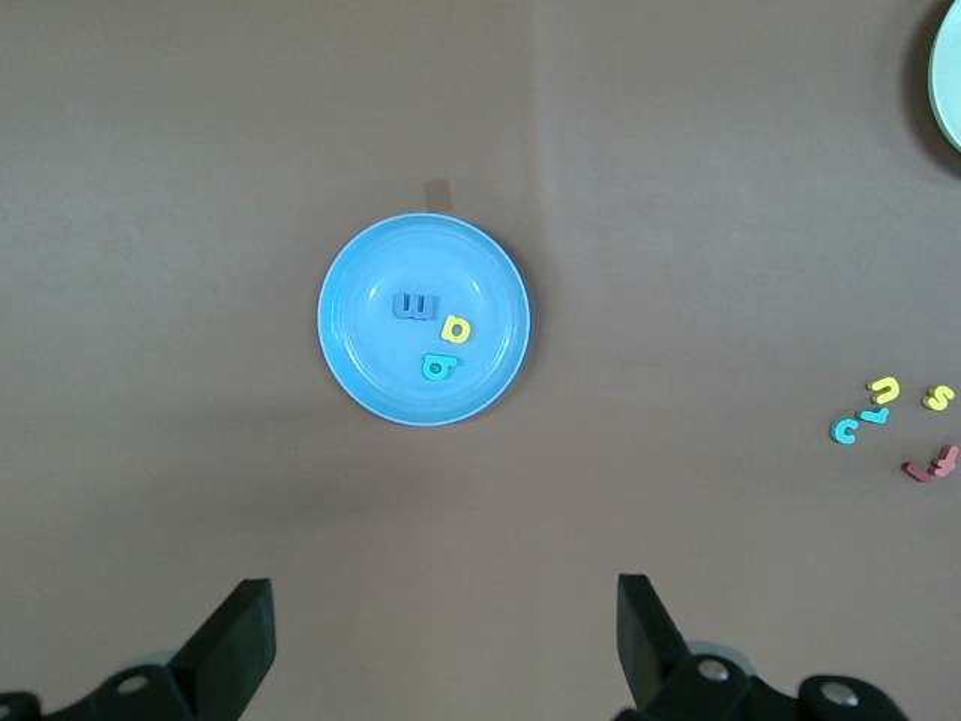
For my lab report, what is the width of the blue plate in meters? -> ~0.199 m.
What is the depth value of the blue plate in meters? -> ~0.561 m.
